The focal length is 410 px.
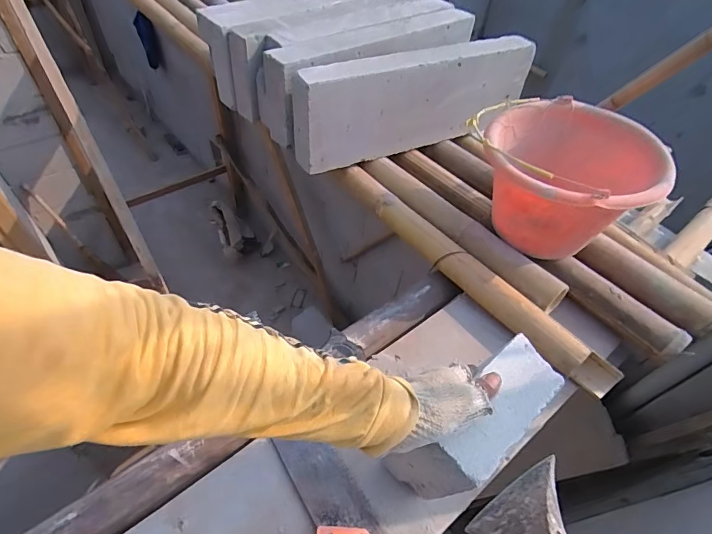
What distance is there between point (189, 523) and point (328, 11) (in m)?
1.03

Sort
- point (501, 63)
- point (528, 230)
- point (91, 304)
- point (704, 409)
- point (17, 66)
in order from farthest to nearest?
point (17, 66)
point (704, 409)
point (501, 63)
point (528, 230)
point (91, 304)

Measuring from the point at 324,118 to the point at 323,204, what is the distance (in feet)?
4.71

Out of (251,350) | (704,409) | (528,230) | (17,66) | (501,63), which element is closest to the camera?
(251,350)

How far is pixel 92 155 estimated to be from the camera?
1655 mm

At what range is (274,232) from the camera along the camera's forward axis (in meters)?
2.73

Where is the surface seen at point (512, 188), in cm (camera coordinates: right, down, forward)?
(25.5, -12.8, 67.1)

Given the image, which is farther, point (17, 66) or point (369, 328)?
point (17, 66)

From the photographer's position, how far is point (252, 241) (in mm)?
2841

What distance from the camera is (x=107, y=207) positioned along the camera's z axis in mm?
2231

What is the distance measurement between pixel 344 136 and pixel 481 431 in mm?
635

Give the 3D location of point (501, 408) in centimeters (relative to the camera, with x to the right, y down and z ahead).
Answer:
(15.6, 15.2, 44.3)

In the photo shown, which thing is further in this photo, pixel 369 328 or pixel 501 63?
pixel 501 63

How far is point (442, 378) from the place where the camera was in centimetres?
41.2

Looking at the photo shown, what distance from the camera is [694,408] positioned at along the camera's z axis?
3.679ft

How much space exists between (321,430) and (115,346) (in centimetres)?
18.2

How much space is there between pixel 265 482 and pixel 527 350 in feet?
1.27

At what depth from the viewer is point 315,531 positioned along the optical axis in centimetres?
51.6

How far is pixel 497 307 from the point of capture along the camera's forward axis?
740mm

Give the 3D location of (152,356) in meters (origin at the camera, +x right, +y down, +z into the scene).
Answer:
(-0.137, 0.060, 0.277)

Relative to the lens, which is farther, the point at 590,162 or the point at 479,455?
the point at 590,162

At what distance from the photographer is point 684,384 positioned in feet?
3.72

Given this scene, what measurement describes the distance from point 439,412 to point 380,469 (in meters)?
0.25
